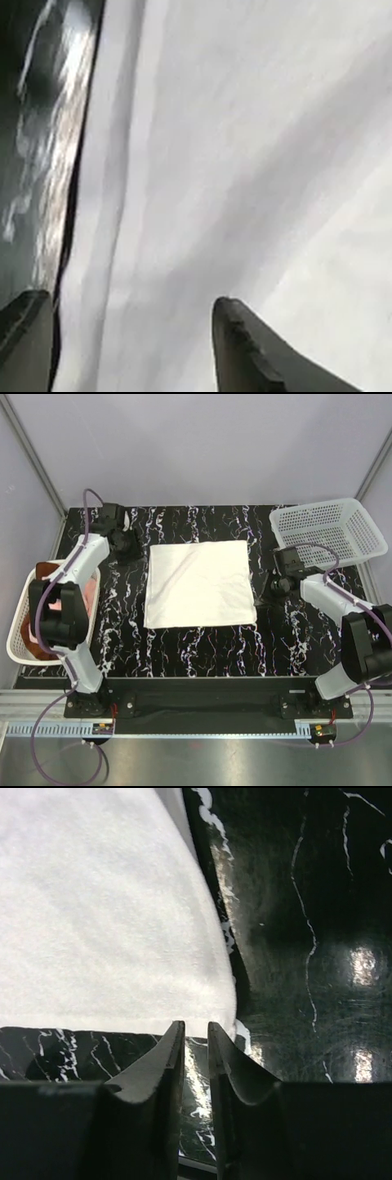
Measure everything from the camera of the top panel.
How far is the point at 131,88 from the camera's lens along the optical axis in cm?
24.1

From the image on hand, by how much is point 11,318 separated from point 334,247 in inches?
7.66

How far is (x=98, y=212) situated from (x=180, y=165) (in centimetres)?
3.5

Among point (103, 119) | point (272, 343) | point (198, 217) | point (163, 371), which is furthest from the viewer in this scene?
point (163, 371)

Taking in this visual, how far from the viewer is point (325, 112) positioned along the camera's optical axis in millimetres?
266

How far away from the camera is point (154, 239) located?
265 millimetres

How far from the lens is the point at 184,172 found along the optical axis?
0.258m

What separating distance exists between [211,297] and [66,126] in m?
0.095

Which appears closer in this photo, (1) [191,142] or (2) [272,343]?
(2) [272,343]

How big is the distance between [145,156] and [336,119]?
7.5 centimetres

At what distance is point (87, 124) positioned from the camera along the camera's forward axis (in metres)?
0.240

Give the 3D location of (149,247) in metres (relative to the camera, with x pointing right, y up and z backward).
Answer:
(-0.018, -0.020, -0.266)

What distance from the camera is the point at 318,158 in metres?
0.272

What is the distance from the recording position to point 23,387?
103mm

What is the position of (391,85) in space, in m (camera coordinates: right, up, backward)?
(0.074, 0.042, -0.272)

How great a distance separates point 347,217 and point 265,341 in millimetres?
186

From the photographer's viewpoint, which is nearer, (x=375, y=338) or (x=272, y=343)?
(x=272, y=343)

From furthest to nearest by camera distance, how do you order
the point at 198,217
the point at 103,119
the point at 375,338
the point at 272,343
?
the point at 375,338
the point at 198,217
the point at 103,119
the point at 272,343

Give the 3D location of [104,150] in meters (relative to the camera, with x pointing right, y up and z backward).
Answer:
(-0.033, 0.016, -0.246)

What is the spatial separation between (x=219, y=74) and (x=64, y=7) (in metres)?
0.060

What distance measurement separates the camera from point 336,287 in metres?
0.302

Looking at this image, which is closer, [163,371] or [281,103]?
[281,103]

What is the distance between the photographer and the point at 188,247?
271 millimetres
